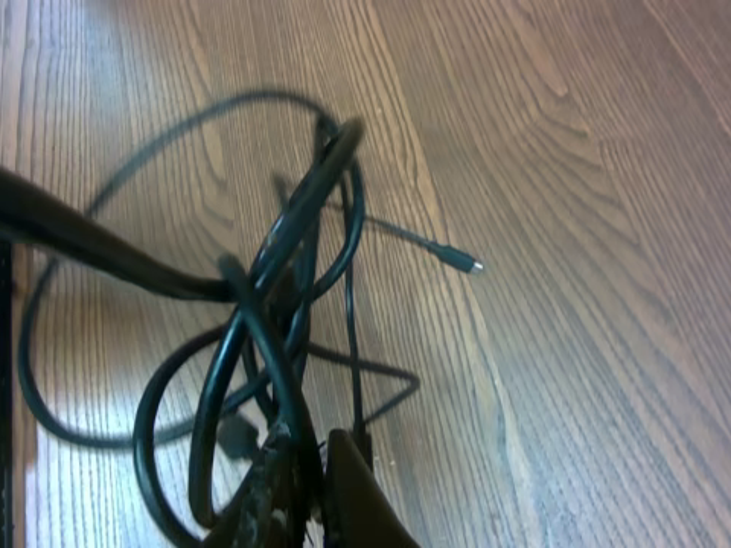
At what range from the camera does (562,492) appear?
1.052 ft

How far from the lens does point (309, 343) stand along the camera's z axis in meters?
0.361

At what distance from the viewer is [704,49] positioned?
404mm

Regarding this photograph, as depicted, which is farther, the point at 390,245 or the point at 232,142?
the point at 232,142

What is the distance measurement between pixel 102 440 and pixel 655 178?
45.2 centimetres

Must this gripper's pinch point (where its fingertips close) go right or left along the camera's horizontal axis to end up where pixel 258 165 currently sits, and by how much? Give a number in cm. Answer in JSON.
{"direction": "left", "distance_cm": 8.2}

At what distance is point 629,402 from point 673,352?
4.5cm

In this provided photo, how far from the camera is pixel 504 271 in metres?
0.365

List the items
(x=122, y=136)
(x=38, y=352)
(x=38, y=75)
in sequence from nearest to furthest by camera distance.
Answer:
(x=38, y=352) → (x=122, y=136) → (x=38, y=75)

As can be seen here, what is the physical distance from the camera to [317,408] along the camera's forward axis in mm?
348

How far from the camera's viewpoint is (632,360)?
34.1 centimetres

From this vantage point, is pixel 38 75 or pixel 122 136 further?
pixel 38 75

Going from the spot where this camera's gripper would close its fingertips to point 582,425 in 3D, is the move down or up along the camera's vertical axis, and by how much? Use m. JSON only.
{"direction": "down", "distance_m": 0.064}

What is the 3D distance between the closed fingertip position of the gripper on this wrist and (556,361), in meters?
0.286

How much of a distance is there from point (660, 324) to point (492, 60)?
0.793 ft

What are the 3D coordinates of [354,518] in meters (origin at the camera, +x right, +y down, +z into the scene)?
(-0.002, 0.030, 0.061)

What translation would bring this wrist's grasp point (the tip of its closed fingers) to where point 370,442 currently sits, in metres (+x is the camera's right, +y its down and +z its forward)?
(0.012, 0.080, 0.244)

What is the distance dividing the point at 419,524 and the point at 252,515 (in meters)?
0.295

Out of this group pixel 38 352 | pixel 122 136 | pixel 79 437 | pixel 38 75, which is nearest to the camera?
pixel 79 437

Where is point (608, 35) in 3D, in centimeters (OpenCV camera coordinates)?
(19.6, -19.3, 41.5)

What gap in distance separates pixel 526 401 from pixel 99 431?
30.9cm

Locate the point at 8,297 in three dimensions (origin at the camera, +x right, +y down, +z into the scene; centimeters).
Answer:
(-30.0, 2.0, 38.7)

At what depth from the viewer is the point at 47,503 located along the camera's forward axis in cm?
34.4

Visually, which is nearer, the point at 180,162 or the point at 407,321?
the point at 407,321

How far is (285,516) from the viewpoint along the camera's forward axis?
62 millimetres

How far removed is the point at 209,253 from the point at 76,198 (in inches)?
5.66

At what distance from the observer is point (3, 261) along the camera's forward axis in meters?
0.392
